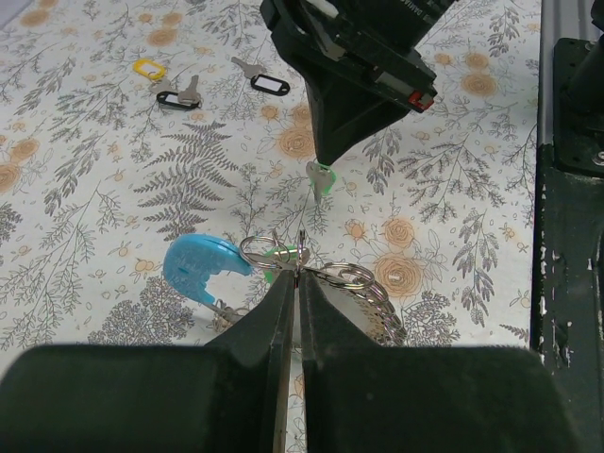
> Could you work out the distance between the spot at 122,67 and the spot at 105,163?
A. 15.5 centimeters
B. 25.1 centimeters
A
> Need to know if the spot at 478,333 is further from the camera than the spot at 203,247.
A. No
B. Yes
B
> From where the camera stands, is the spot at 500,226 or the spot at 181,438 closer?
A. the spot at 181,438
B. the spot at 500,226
A
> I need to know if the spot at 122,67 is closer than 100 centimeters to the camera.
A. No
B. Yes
B
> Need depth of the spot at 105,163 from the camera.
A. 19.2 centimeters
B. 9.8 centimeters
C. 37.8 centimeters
C
